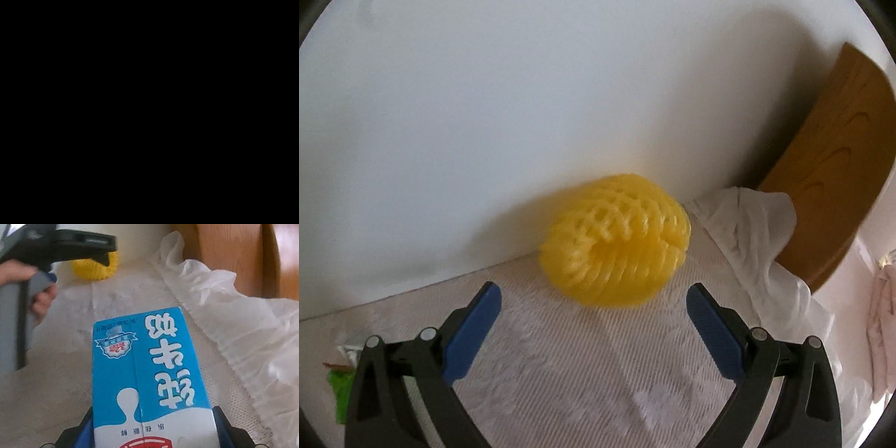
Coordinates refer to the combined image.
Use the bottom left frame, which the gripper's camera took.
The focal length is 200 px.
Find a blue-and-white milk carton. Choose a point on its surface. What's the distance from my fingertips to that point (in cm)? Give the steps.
Where the fingertips would meet: at (154, 415), depth ≈ 12.9 cm
Blue-and-white milk carton: at (151, 396), depth ≈ 10.2 cm
Forward = object depth − fingertip depth = 10.2 − 12.9 = -2.7 cm
Right of the fingertips ≈ -0.2 cm
Down from the fingertips ≈ -1.8 cm
Total distance = √(forward² + right² + down²) = √((-2.7)² + (-0.2)² + (-1.8)²) = 3.3 cm
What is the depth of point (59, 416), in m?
0.16
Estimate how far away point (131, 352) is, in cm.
11.9
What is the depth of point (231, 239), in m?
0.26
